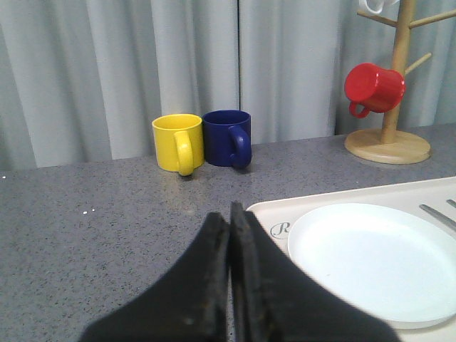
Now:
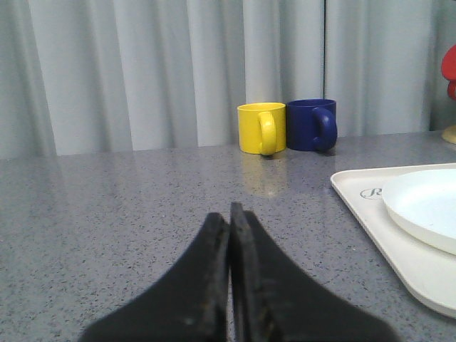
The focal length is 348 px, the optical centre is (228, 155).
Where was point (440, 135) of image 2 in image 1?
[343, 143]
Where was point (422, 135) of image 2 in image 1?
[327, 142]
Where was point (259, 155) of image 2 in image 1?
[177, 174]
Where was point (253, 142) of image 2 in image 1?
[170, 160]
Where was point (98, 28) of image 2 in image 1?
out of view
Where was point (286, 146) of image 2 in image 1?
[204, 160]
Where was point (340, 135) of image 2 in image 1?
[255, 143]
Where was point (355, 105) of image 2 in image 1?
[269, 113]
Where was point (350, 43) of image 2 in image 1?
[263, 54]
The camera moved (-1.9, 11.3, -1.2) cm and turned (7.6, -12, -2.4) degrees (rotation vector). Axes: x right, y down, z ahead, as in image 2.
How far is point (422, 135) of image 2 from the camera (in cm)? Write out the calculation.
In image 1: (327, 142)
Lens distortion: small
Without the rotation = (327, 142) rotated by (-7.6, 12, 2.4) degrees = (412, 196)
Disparity in y = 196 - 135 = 61 px
Pixels from centre = 196 - 155 = 41 px
Depth = (focal length * move down - pixels from centre * move ahead) / disparity = (348 * 11.3 - 41 * (-1.2)) / 61 = (3932.4 - (-49.2)) / 61 = 3981.6 / 61 = 65.3 cm
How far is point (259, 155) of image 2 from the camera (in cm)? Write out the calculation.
In image 1: (177, 174)
Lens distortion: small
Without the rotation = (177, 174) rotated by (-7.6, 12, 2.4) degrees = (248, 220)
Disparity in y = 220 - 155 = 65 px
Pixels from centre = 220 - 155 = 65 px
Depth = (focal length * move down - pixels from centre * move ahead) / disparity = (348 * 11.3 - 65 * (-1.2)) / 65 = (3932.4 - (-78)) / 65 = 4010.4 / 65 = 61.7 cm
